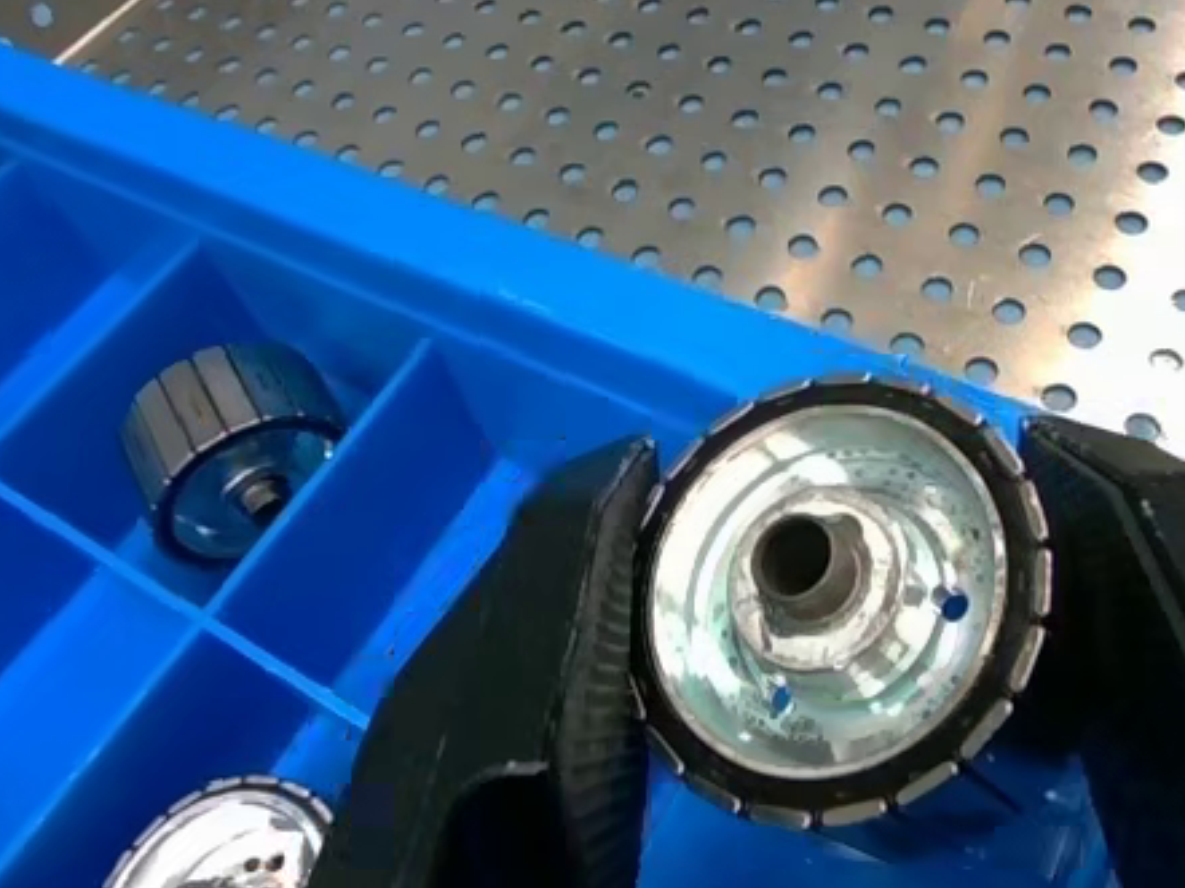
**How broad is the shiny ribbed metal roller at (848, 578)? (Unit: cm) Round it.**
About 3 centimetres, judging by the image.

